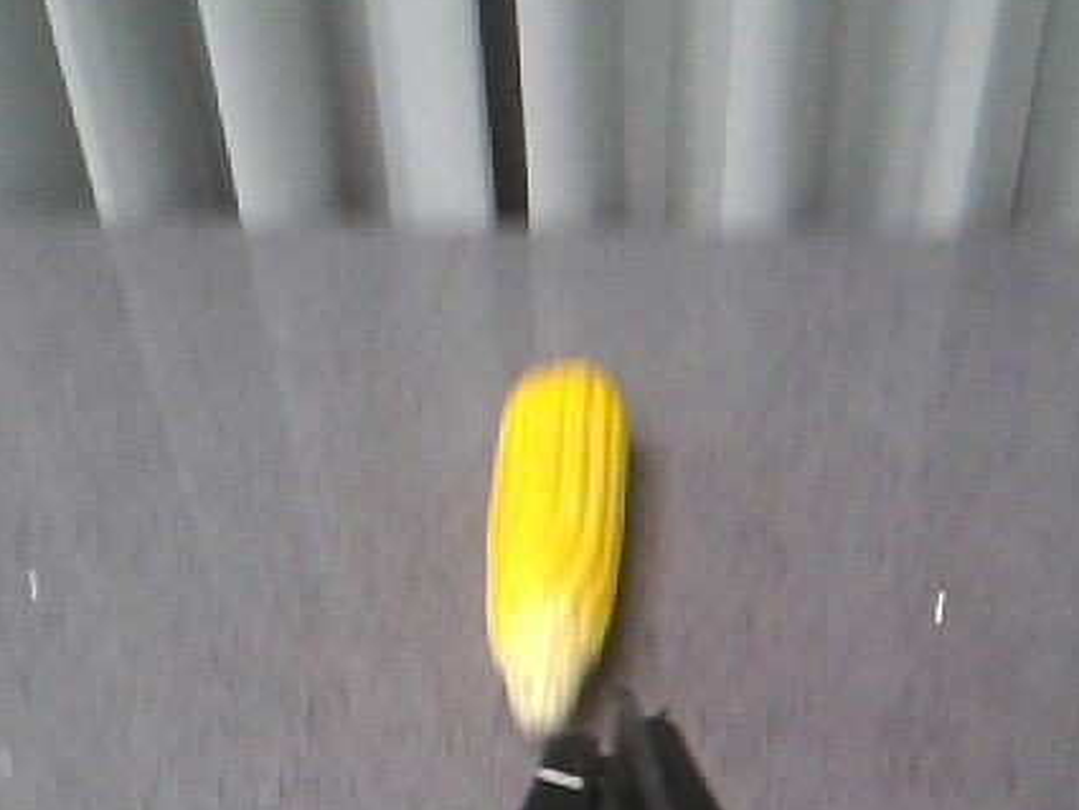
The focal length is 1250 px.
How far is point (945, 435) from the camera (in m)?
0.543
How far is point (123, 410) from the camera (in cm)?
57.0
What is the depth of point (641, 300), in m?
0.649
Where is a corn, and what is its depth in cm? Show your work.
Pixel: (557, 514)
Edge pixels: (489, 544), (621, 552)
Apparent size = sqrt((621 - 489)**2 + (552 - 544)**2) = 132 px
Real size ~ 4.6 cm
Distance from the camera = focal length * real size / apparent size = 1250 * 4.6 / 132 = 43.6 cm
